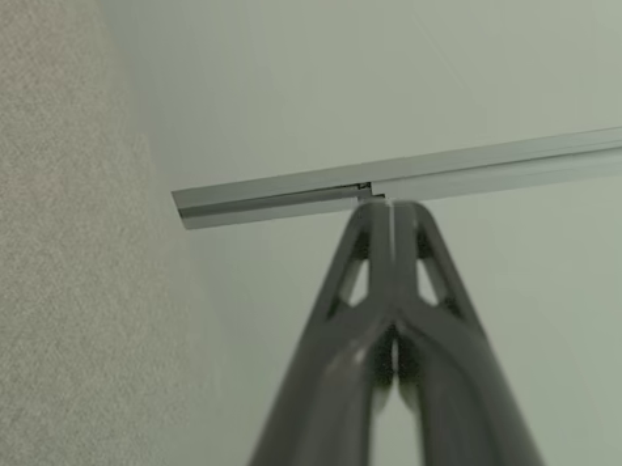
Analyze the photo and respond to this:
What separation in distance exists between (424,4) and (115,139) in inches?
15.87

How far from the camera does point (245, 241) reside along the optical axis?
85.2 cm

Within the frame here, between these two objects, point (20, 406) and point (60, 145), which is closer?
point (20, 406)

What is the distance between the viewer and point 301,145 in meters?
0.76

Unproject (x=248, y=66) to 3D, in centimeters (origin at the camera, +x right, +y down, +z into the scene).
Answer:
(-6.6, -18.4, 70.6)

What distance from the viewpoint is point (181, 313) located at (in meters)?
0.45

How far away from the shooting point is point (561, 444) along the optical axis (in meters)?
1.02

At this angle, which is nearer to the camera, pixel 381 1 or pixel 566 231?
pixel 381 1

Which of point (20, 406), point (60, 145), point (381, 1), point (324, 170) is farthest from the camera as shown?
point (324, 170)

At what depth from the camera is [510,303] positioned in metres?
0.86

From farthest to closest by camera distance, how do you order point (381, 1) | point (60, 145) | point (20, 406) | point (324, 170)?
point (324, 170) → point (381, 1) → point (60, 145) → point (20, 406)

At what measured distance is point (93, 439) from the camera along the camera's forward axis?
310 millimetres

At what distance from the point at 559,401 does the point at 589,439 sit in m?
0.11

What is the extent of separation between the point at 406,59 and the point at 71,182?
1.513 ft

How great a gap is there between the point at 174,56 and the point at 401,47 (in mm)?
246

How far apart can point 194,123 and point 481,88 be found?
332 mm

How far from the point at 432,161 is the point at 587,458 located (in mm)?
627

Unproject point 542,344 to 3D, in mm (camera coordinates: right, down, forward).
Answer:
(337, 163, 903)

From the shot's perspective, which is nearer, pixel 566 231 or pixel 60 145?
pixel 60 145

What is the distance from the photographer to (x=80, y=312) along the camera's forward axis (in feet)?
1.03

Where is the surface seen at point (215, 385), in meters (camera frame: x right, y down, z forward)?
(-0.066, 0.110, 0.493)

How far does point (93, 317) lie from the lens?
327 mm

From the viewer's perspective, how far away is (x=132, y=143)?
1.360 ft
